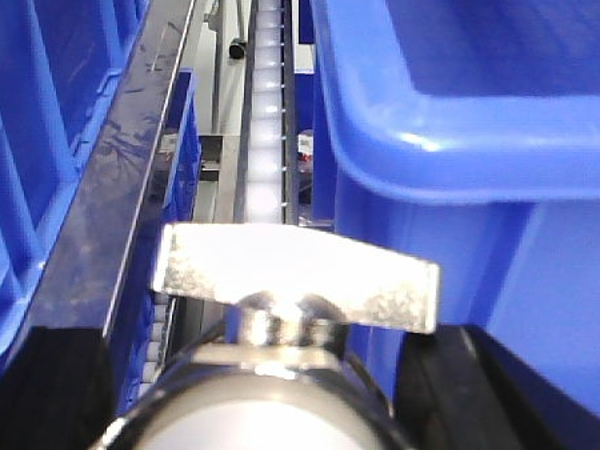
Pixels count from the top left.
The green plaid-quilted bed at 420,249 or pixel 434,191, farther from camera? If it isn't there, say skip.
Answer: skip
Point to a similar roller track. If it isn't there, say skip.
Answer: 266,96
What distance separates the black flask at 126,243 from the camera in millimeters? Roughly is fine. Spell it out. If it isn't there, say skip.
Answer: skip
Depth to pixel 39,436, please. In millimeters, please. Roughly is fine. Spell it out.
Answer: eighty-one millimetres
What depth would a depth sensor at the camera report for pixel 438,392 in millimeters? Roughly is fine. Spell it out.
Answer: ninety-three millimetres
